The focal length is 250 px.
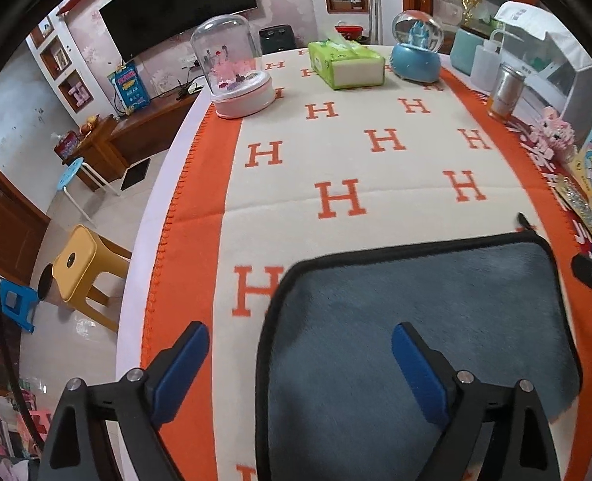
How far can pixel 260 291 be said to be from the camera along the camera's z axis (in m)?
0.200

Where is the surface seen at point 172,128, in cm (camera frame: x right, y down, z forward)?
(-92.1, -85.2, 153.3)

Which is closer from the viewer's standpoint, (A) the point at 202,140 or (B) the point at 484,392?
(B) the point at 484,392

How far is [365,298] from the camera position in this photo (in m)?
0.173

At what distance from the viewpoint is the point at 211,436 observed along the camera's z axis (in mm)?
141

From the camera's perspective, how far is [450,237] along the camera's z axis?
0.197m

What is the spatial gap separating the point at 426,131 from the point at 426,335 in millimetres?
264

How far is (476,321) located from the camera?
14.5 centimetres

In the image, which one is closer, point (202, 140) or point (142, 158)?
point (202, 140)

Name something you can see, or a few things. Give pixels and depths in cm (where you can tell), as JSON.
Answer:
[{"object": "blue snow globe", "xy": [414, 52]}, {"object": "pink dome ornament", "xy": [235, 80], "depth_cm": 32.3}, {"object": "green tissue box", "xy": [344, 63], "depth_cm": 31.1}, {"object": "grey towel", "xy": [410, 319]}]

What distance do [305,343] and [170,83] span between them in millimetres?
2188

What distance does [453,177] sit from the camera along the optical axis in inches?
9.11

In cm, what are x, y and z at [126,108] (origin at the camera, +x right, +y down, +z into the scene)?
(-143.8, -116.2, 148.5)

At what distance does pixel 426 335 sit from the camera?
149mm

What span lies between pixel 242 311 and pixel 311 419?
0.102m

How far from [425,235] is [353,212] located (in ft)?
0.234

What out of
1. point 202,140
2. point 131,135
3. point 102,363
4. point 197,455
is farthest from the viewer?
point 131,135

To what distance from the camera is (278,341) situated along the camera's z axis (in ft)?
0.529
